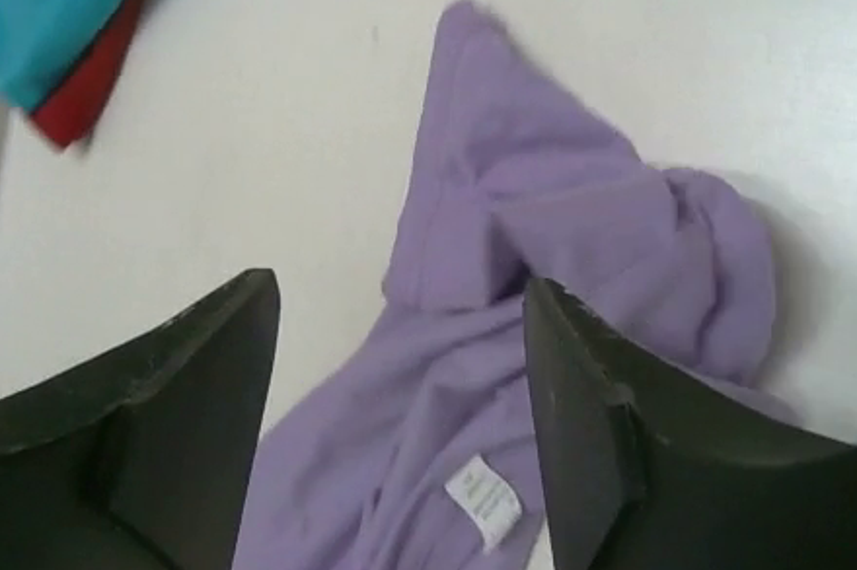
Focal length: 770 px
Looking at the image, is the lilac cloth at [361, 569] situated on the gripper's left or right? Left
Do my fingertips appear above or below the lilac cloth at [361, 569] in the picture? Above
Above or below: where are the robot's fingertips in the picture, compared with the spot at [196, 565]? Above
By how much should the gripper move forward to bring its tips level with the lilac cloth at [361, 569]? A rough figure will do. 2 cm
